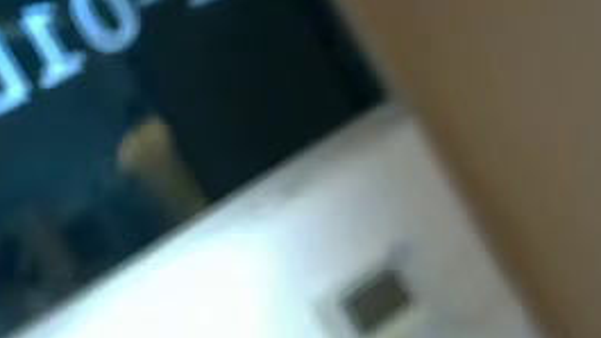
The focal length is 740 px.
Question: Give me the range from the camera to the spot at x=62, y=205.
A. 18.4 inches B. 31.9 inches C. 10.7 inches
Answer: B

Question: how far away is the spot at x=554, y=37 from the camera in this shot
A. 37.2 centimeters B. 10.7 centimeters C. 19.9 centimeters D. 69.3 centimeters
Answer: D

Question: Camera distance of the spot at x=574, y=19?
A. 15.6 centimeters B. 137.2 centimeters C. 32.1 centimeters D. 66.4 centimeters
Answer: D

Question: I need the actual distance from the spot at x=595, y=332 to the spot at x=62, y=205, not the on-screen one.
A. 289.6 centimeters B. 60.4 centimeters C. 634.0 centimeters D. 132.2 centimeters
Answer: B

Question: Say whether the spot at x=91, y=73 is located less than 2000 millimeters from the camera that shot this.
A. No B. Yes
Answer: B

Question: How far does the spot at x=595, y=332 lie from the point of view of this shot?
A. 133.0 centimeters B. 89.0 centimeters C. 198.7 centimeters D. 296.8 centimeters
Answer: B

